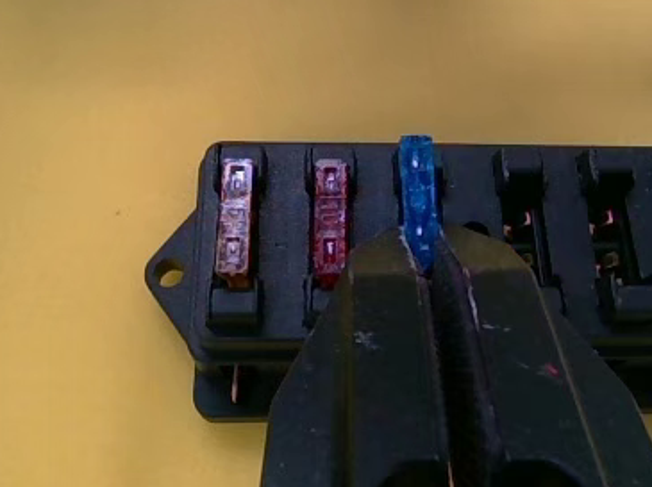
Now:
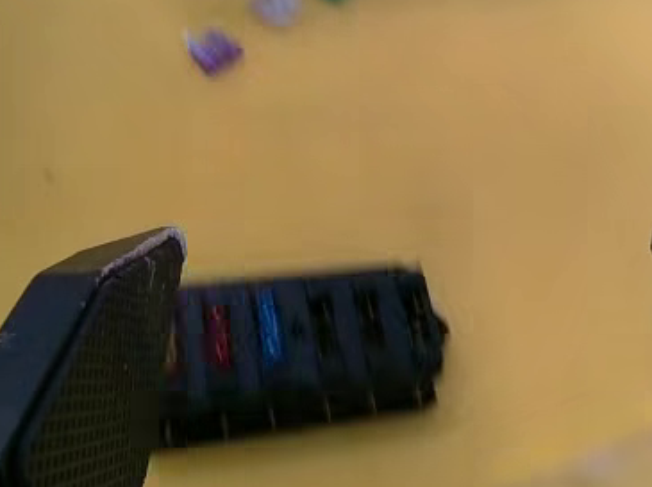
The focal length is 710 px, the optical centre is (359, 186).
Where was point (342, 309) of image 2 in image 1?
[562, 202]
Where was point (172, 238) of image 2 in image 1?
on the gripper
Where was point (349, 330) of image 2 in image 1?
[571, 240]
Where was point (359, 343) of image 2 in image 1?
[590, 264]
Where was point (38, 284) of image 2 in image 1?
on the gripper
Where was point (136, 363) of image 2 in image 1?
on the gripper
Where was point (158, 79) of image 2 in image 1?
out of view
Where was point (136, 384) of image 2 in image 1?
on the gripper
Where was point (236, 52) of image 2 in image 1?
out of view
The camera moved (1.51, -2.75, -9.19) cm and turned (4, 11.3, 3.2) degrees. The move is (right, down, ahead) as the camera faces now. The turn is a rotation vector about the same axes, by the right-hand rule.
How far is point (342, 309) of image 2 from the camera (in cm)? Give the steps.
In image 1: (562, 202)
Lens distortion: small
With the camera's turn undone = (562, 202) rotated by (-4, -11.3, -3.2) degrees = (419, 243)
Disparity in x = 419 - 342 = 77 px
Pixels from centre = 419 - 359 = 60 px
Depth = (focal length * move right - pixels from centre * move ahead) / disparity = (710 * 1.51 - 60 * (-9.19)) / 77 = (1072.1 - (-551.4)) / 77 = 1623.5 / 77 = 21.1 cm
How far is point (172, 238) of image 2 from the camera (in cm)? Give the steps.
In image 1: it moves with the camera, so can't triangulate
Depth by eye ≈ 10.3 cm
